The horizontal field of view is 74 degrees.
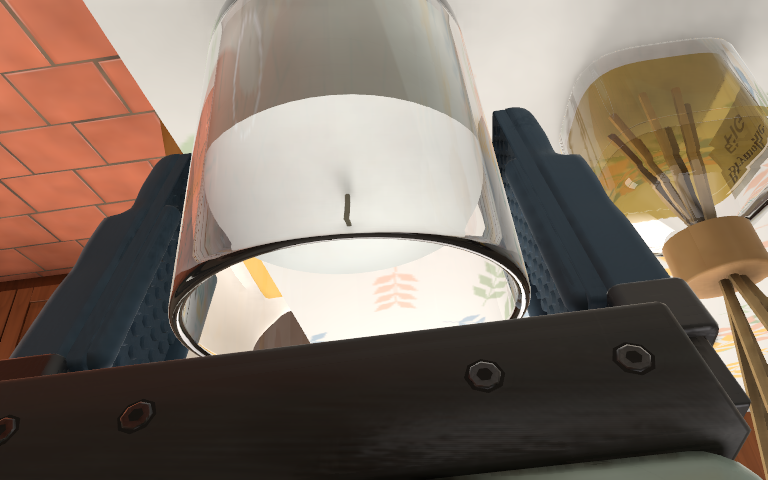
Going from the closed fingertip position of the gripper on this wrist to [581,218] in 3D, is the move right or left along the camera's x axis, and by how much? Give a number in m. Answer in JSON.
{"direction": "right", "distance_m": 0.048}

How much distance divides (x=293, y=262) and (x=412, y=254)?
0.037 m

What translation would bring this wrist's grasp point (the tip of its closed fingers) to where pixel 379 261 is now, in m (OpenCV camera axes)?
(0.009, 0.027, 0.010)

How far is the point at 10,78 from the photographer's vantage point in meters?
1.076

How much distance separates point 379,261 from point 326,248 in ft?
0.059

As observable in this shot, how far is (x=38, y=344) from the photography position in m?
0.089

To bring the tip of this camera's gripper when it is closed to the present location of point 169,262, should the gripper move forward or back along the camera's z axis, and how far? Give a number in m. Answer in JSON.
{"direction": "back", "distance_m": 0.029}

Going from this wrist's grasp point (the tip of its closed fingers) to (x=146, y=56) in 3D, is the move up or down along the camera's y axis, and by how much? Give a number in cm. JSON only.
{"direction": "up", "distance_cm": 5.0}

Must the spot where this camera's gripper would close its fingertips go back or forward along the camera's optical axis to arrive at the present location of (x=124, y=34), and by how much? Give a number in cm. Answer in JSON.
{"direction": "forward", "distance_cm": 3.4}

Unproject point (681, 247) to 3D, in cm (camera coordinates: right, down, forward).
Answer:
(11.0, 0.3, 18.8)

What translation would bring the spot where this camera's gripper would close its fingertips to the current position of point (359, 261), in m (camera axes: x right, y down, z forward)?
(0.003, 0.027, 0.010)

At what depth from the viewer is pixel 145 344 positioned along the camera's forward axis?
0.106 m

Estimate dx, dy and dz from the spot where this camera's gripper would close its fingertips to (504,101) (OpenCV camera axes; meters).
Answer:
(0.065, -0.042, 0.077)

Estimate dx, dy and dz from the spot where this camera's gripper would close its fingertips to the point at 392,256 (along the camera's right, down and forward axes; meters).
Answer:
(0.013, 0.025, 0.009)

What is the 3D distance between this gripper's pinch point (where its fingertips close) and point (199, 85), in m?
0.096

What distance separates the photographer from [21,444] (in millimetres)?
62

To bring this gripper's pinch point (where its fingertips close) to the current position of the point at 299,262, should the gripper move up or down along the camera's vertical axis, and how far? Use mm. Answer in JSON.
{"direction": "down", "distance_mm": 27}

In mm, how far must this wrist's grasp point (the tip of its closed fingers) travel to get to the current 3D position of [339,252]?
25

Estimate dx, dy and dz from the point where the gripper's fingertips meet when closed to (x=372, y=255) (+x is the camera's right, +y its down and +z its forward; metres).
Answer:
(0.007, 0.025, 0.008)
